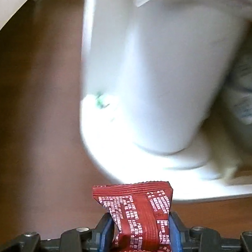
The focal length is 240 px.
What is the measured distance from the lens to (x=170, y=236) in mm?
112

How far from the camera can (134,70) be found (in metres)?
0.410

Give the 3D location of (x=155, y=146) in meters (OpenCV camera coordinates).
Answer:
(0.062, 0.042, 0.484)

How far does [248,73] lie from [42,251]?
0.454 metres

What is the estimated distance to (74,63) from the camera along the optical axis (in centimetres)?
74.7

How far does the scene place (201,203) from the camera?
1.389 ft

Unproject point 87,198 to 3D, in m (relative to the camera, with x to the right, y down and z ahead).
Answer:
(-0.069, 0.127, 0.402)

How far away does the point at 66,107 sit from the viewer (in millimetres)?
574

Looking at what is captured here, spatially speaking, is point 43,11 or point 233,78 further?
point 43,11

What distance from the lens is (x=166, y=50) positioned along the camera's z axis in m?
0.357

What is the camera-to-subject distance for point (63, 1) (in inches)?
47.87

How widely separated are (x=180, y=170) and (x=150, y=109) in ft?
0.459

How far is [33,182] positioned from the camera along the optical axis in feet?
1.332

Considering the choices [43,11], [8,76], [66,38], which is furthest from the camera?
[43,11]

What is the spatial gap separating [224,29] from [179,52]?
0.083 meters

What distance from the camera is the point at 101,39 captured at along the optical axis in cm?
46.5

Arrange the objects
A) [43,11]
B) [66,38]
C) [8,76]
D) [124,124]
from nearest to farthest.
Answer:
1. [124,124]
2. [8,76]
3. [66,38]
4. [43,11]

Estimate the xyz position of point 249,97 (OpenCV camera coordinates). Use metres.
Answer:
(0.240, -0.063, 0.414)

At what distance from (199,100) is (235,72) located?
0.378 feet

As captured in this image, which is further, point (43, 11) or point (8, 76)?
point (43, 11)

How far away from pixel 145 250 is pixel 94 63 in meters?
0.460

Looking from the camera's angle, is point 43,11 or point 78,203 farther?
point 43,11

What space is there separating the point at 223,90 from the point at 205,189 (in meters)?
0.219
